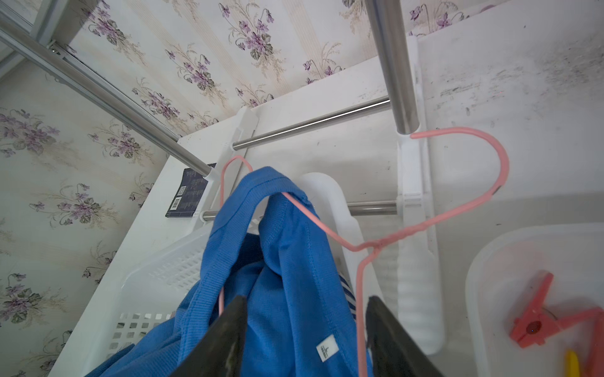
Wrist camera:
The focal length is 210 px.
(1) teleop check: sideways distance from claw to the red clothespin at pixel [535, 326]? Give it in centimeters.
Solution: right: 16.7
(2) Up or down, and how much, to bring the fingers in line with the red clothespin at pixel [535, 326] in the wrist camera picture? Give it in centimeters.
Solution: down: 6.5
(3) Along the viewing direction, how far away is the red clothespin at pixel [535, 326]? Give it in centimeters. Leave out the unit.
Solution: 15.3
